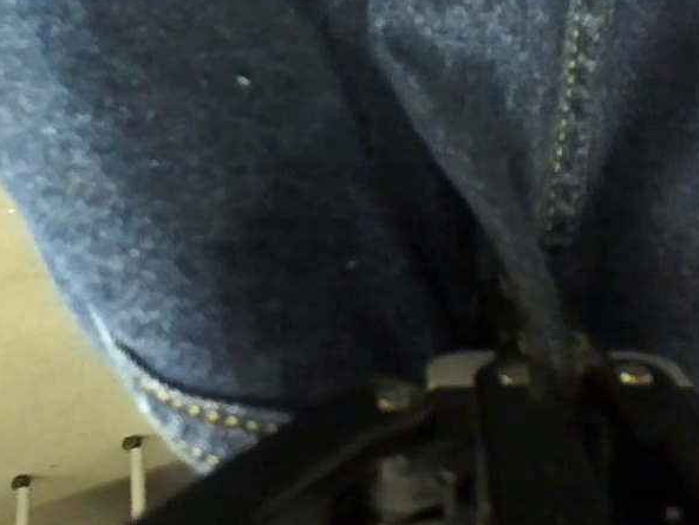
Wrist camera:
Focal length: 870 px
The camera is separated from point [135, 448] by 286.1 centimetres.
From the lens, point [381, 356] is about 16.3 centimetres away.
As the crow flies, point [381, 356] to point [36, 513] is 332.7 centimetres.
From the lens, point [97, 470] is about 298.5 centimetres away.
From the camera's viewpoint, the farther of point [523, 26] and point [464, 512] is point [523, 26].
